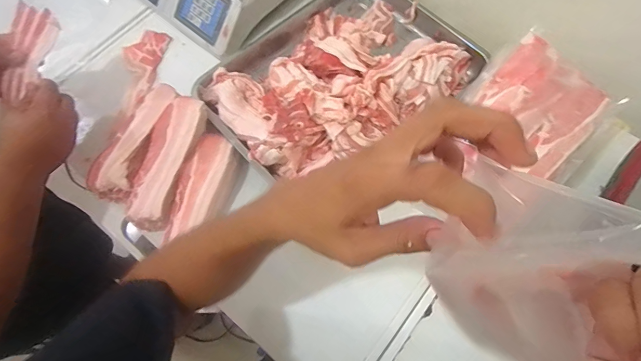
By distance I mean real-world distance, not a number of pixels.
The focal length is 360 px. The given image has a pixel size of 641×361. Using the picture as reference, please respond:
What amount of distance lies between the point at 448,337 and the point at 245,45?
62.1 cm

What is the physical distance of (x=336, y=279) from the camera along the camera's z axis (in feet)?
1.80

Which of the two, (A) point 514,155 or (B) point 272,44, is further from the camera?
(B) point 272,44

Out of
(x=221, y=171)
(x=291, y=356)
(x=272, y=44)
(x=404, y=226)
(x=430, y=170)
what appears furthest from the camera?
(x=272, y=44)

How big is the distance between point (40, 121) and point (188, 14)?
355 mm

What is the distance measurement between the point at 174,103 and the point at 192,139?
70 mm

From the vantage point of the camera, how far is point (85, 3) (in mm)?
765

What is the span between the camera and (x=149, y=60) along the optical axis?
719 millimetres

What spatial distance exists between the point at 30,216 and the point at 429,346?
60.5cm

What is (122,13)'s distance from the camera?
0.76 meters

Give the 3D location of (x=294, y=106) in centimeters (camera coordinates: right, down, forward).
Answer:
(-4.2, -11.9, 58.1)

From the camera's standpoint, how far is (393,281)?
1.776 ft

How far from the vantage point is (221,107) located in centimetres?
62.9

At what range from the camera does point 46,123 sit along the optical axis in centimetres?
50.9

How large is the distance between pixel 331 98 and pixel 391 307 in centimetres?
33.4

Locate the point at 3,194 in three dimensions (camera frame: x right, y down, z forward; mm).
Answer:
(-431, 19, 488)

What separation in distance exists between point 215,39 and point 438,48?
0.42 metres

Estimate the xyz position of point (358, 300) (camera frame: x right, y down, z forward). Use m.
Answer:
(0.057, 0.179, 0.537)

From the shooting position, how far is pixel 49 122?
1.678ft

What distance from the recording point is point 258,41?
26.70 inches

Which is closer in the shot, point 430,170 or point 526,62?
point 430,170

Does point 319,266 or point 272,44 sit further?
point 272,44

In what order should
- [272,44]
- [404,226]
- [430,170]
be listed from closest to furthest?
[430,170] < [404,226] < [272,44]
